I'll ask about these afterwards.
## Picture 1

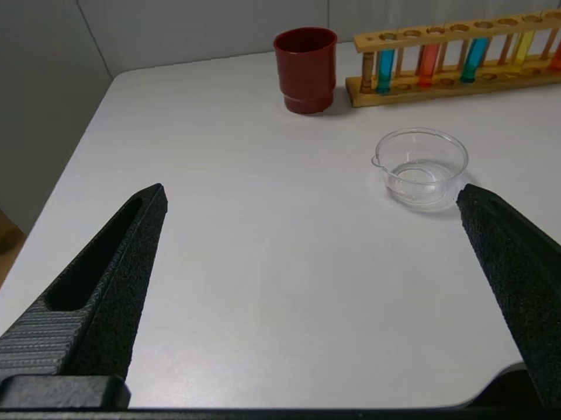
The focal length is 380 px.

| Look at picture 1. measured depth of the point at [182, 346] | 0.30m. |
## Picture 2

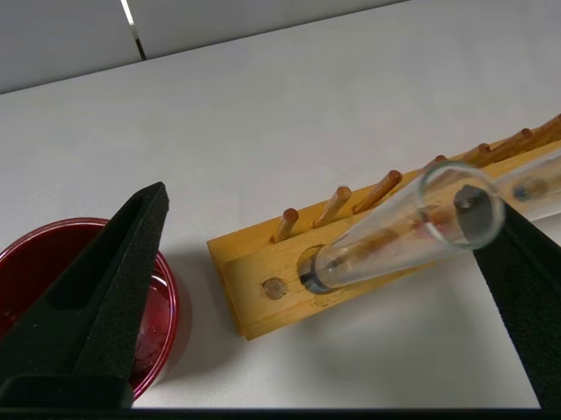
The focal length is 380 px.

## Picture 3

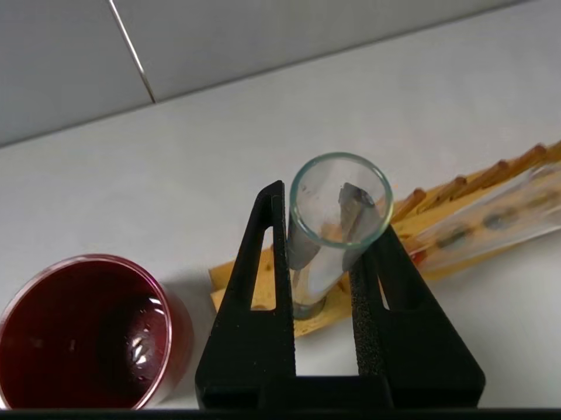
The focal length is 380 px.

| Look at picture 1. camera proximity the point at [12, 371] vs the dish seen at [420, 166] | The point at [12, 371]. |
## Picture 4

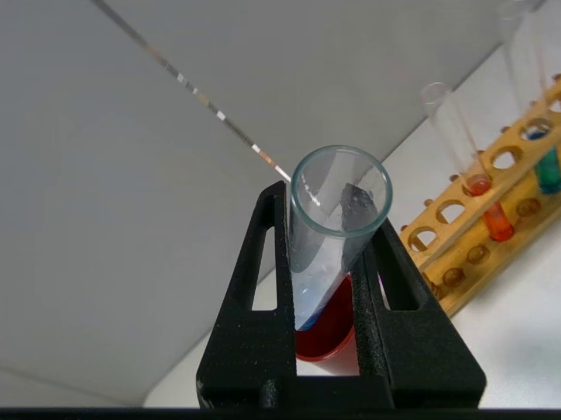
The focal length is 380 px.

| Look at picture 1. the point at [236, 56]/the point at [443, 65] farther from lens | The point at [236, 56]. |
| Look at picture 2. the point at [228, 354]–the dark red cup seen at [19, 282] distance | 0.12m. |
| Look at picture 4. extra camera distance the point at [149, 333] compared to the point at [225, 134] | 0.10m. |
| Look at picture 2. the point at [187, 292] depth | 0.25m. |
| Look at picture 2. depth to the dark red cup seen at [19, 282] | 0.17m. |
